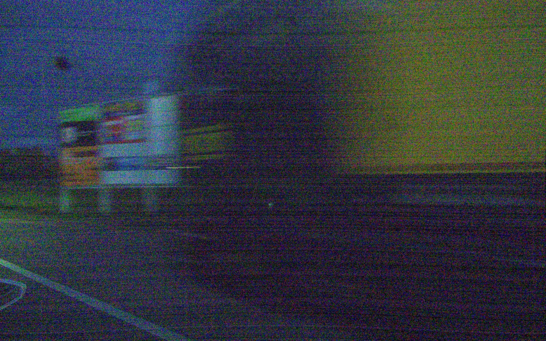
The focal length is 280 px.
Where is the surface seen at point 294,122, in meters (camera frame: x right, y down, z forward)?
(0.21, -0.52, 2.83)

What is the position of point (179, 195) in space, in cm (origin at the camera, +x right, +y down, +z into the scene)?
(-134, 26, 396)

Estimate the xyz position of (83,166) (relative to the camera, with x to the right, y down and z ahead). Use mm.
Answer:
(-6934, -322, 10184)

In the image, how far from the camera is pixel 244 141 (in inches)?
125

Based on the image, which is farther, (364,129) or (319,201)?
(319,201)

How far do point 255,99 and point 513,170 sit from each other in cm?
230

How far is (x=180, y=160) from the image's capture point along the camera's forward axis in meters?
3.89

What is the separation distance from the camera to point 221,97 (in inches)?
135

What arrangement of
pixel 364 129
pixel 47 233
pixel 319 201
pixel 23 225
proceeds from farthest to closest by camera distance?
pixel 23 225 → pixel 47 233 → pixel 319 201 → pixel 364 129

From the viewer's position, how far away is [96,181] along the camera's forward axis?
1005 cm

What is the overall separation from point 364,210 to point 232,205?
5.17 ft

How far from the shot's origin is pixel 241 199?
3.29 meters

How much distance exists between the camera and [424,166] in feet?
6.98

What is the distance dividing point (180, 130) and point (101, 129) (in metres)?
7.94

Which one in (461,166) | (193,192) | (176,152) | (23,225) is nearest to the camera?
(461,166)

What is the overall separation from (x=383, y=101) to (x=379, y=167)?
53cm

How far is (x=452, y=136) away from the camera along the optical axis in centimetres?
207

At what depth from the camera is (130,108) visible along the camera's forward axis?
9526 mm

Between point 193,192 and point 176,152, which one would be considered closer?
point 193,192

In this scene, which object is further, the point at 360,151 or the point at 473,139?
the point at 360,151

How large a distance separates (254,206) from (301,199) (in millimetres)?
545

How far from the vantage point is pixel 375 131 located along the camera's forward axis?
93.8 inches

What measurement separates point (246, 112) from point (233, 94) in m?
0.29
